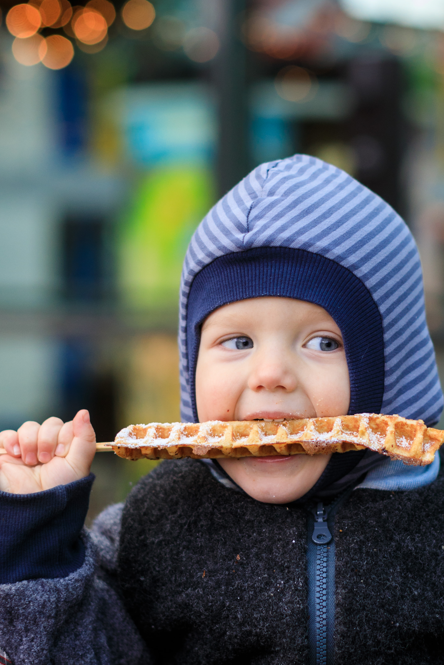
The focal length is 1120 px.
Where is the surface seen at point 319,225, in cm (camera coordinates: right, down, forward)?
(10, -11, 120)

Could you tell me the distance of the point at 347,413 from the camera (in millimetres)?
1198

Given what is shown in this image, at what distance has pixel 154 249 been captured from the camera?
413 cm

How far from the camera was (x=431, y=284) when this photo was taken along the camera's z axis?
3.69 m

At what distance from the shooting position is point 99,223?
423cm

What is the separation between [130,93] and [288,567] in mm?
3225

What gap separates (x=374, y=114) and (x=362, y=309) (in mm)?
2668

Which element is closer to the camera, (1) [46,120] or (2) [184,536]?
(2) [184,536]

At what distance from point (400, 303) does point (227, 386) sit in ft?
0.70

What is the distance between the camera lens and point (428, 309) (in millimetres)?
3742

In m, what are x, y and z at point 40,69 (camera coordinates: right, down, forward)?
(-0.69, -1.00, 4.36)

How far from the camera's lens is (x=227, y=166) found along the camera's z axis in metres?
3.88

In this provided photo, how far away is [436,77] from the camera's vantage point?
3733 mm

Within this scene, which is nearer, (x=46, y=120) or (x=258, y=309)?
(x=258, y=309)

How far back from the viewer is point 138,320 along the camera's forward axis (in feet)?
13.4

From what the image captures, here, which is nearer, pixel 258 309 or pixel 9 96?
pixel 258 309

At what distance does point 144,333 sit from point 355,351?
2.88m

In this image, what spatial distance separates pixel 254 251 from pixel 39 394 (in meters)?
3.29

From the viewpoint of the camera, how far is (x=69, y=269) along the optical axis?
4.26m

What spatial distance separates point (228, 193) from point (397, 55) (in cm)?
267

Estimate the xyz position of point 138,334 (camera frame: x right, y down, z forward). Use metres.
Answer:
(-0.30, 0.01, 4.05)
